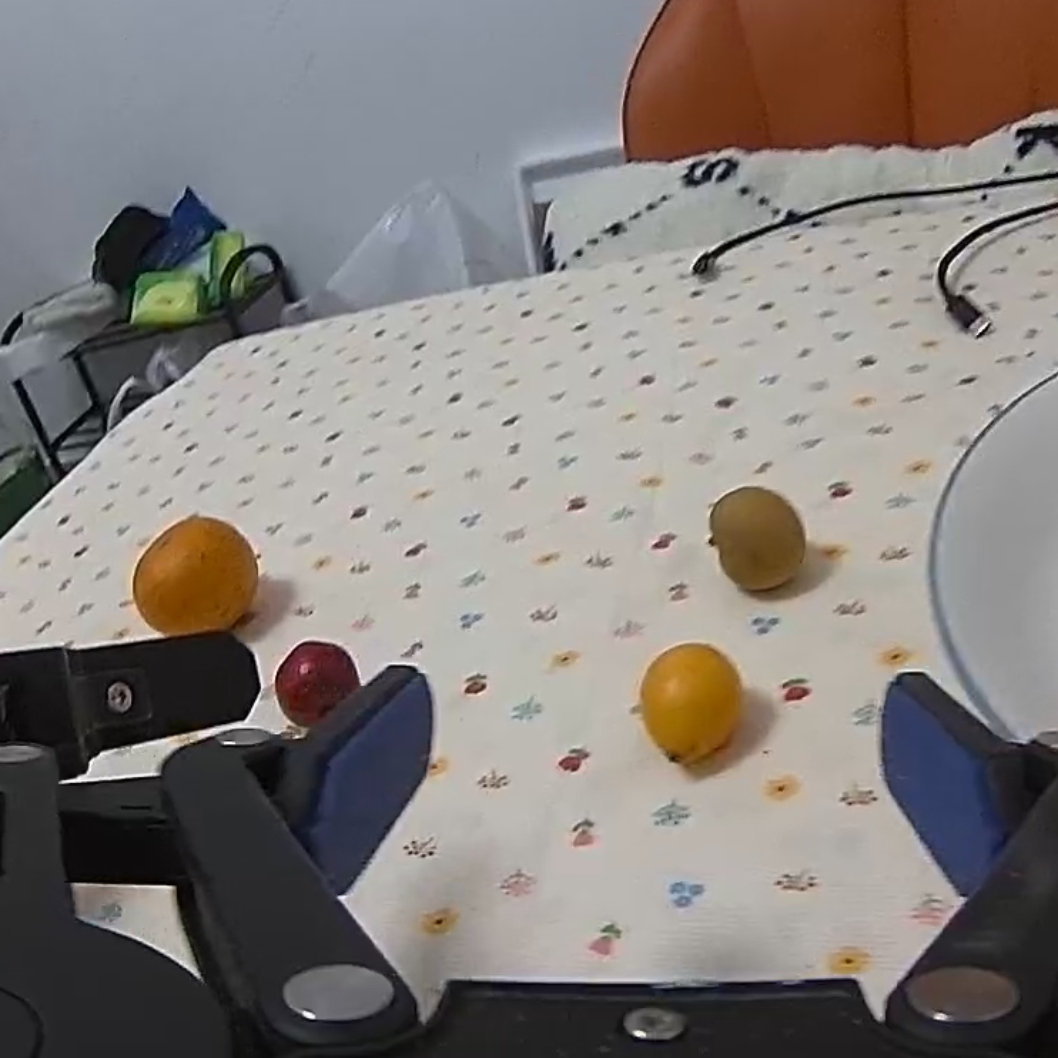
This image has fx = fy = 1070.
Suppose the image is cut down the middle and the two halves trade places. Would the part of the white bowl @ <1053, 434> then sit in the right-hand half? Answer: no
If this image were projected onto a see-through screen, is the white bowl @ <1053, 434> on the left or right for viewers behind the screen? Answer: left
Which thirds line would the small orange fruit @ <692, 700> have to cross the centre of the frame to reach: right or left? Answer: left
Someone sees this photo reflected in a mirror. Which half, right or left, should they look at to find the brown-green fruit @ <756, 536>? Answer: left
